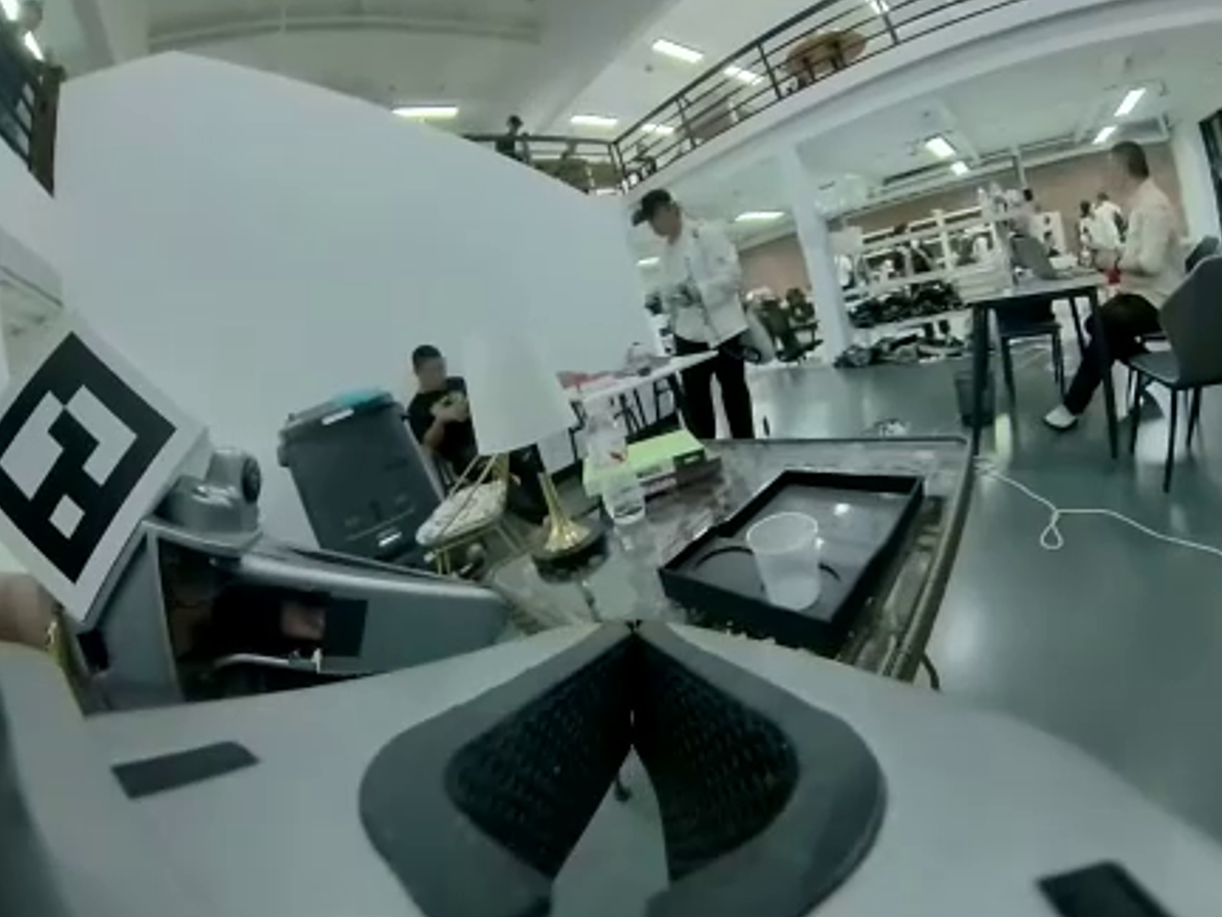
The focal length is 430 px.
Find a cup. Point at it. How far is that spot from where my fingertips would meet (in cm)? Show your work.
Where the fingertips would meet: pixel (604, 614), depth ≈ 10.7 cm
Cup: pixel (782, 544), depth ≈ 39.9 cm
Forward = object depth − fingertip depth = 39.9 − 10.7 = 29.2 cm
Right of the fingertips ≈ 15.5 cm
Down from the fingertips ≈ 7.7 cm
Straight-line distance = √(forward² + right² + down²) = √(29.2² + 15.5² + 7.7²) = 33.9 cm
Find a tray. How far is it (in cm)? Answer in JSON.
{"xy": [864, 513], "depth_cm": 51.0}
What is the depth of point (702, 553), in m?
0.518
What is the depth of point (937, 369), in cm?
291.5
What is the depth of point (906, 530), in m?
0.445
